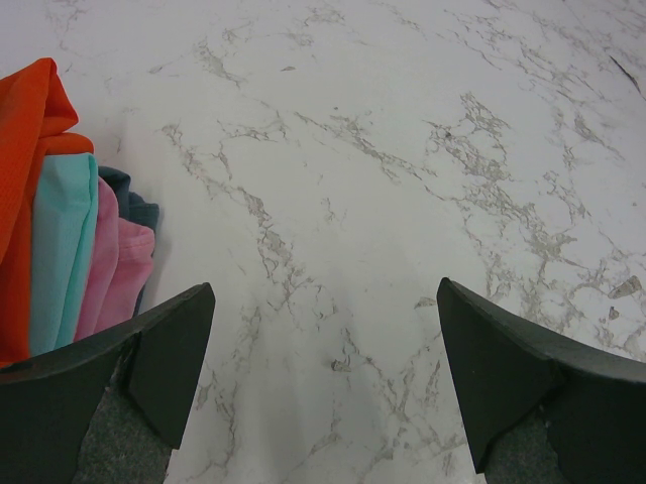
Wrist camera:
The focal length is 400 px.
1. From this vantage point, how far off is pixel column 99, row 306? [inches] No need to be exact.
7
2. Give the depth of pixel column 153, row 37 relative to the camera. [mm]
349
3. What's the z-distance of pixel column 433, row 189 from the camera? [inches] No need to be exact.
11
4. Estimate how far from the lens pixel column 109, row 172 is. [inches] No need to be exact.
9
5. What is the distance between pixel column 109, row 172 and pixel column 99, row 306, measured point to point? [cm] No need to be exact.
8
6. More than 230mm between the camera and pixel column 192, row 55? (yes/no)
yes
